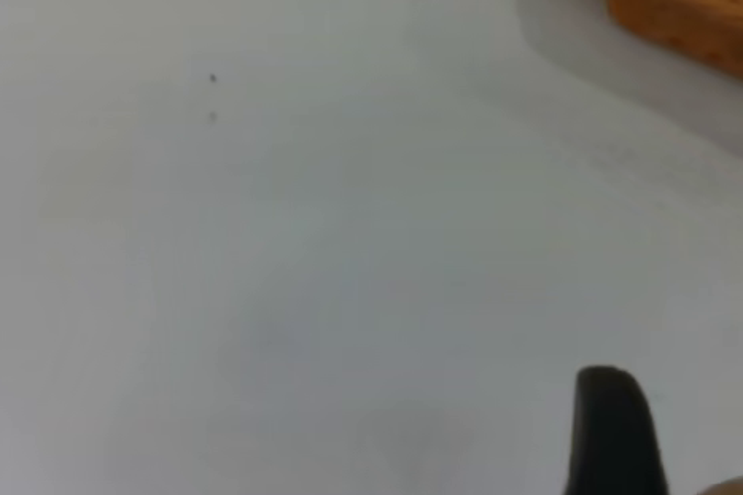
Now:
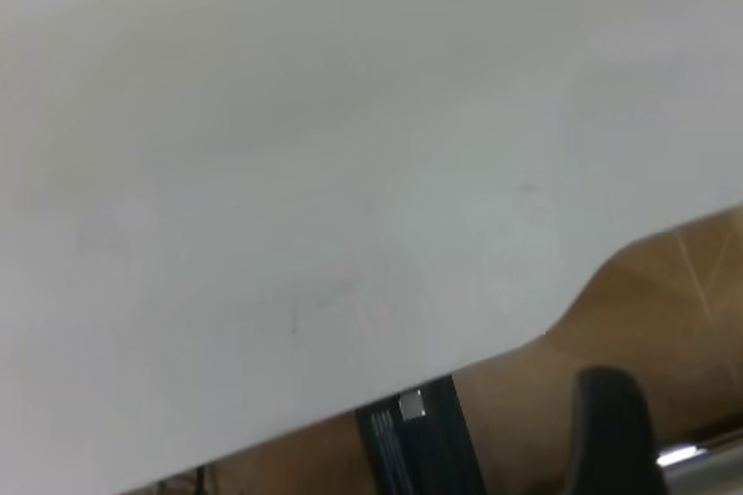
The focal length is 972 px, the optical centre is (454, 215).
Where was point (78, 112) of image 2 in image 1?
[290, 231]
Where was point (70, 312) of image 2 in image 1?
[233, 399]
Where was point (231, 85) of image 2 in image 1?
[420, 241]
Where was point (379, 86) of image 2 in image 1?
[544, 275]
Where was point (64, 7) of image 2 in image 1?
[304, 144]
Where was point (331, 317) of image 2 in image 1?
[451, 468]
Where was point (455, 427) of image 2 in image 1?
out of view
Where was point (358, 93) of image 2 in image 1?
[525, 276]
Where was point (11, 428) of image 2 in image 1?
[153, 487]
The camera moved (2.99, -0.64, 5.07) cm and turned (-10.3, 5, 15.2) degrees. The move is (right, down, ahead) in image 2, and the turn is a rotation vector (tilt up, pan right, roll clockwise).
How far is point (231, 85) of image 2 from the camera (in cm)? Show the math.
In image 1: (420, 241)
Lens distortion: small
Without the rotation = (420, 241) rotated by (10.3, -5, -15.2) degrees = (319, 86)
Shift in x = 319 - 231 = 88 px
Pixels from centre = 319 - 454 = -135 px
Depth = (focal length * move right - pixels from centre * move ahead) / shift = (972 * 2.99 - (-135) * 5.07) / 88 = (2906.28 - (-684.45)) / 88 = 3590.73 / 88 = 40.8 cm
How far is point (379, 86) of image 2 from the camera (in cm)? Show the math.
In image 1: (544, 275)
Lens distortion: small
Without the rotation = (544, 275) rotated by (10.3, -5, -15.2) degrees = (449, 87)
Shift in x = 449 - 379 = 70 px
Pixels from centre = 449 - 454 = -5 px
Depth = (focal length * move right - pixels from centre * move ahead) / shift = (972 * 2.99 - (-5) * 5.07) / 70 = (2906.28 - (-25.35)) / 70 = 2931.63 / 70 = 41.9 cm
